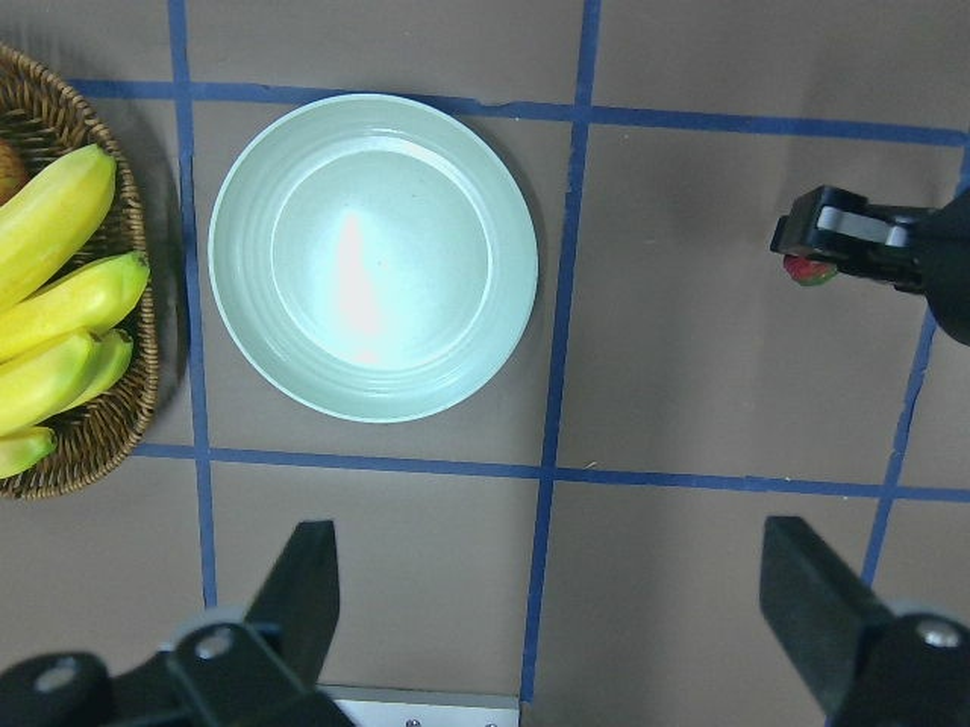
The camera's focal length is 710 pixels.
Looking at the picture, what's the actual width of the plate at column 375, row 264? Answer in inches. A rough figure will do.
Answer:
8 inches
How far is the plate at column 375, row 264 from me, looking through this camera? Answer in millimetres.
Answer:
444 millimetres
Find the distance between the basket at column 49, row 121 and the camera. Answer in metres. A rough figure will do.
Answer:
0.42 metres
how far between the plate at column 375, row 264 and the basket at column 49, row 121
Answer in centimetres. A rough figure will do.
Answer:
21 centimetres
